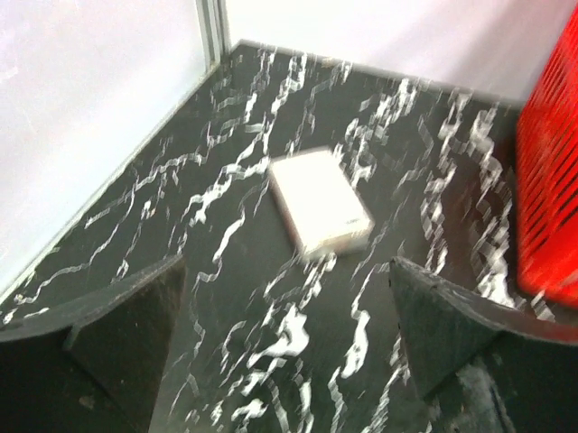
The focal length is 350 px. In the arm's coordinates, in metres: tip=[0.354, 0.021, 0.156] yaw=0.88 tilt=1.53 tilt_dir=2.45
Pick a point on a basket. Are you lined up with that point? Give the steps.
Basket: pixel (546, 143)
Where the gripper would land if lowered straight down: (283, 367)
Gap right in the picture ≈ 0.247 m
Gap up in the picture ≈ 0.189 m
Picture right, in the arm's axes = (cos(yaw), sin(yaw)) = (cos(0.88), sin(0.88)) = (0.637, 0.771)
Picture up, in the arm's axes = (-sin(yaw), cos(yaw)) = (-0.771, 0.637)
Move = gap right * picture right + gap up * picture up = 0.247 * (0.637, 0.771) + 0.189 * (-0.771, 0.637) = (0.012, 0.311) m
Target = tip + move = (0.354, 0.021) + (0.012, 0.311) = (0.366, 0.332) m
Length of the move = sqrt(0.012^2 + 0.311^2) = 0.311 m
Lined up (within 0.02 m)? 0.311 >= 0.02, so no
